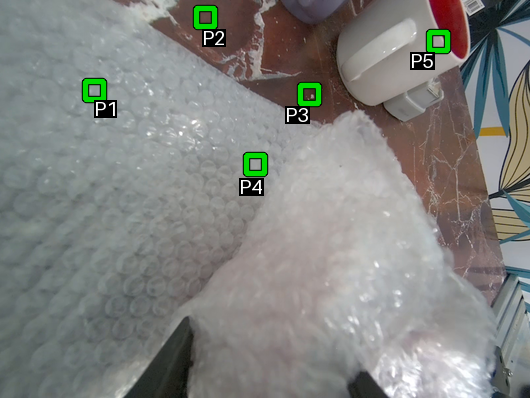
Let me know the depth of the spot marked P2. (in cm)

15.4

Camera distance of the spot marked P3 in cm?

20.6

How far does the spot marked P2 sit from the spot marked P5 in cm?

17.3

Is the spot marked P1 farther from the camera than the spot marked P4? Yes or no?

No

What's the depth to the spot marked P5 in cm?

17.3

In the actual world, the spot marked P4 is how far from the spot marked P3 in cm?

9.5

